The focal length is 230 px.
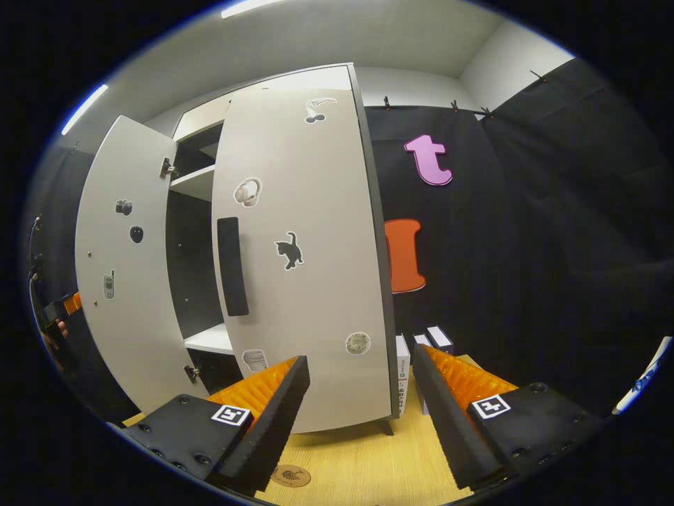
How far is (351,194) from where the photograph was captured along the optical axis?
1.237 feet

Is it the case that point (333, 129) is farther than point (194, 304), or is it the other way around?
point (194, 304)

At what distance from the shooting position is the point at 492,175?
0.802 meters

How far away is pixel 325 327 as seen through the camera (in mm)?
363

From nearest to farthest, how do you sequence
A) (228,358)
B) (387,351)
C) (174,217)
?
(387,351)
(174,217)
(228,358)

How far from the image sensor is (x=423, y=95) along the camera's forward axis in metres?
0.950

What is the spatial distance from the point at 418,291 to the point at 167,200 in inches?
37.06

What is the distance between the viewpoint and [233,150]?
1.222 feet

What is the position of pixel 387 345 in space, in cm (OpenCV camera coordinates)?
(8.9, 18.7, 36.3)

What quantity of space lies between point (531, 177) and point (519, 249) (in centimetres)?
37.8

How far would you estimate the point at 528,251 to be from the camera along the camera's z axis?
0.713 m

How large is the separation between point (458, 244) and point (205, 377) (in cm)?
108.5

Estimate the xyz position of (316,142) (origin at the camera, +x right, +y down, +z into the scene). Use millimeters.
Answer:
(-42, -240, 381)

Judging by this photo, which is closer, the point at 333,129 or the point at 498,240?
the point at 333,129

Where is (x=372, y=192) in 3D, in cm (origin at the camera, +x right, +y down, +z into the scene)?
(6.1, -12.0, 37.7)

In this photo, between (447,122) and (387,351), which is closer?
(387,351)

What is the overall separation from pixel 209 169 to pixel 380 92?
117.3cm

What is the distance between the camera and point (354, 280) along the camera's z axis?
0.369 m

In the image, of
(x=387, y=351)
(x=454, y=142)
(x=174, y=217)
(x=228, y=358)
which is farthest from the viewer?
(x=454, y=142)

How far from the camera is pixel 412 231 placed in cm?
86.3

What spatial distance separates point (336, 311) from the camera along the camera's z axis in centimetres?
36.5

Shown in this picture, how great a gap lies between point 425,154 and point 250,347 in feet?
3.370

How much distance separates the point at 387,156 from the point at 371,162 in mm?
611
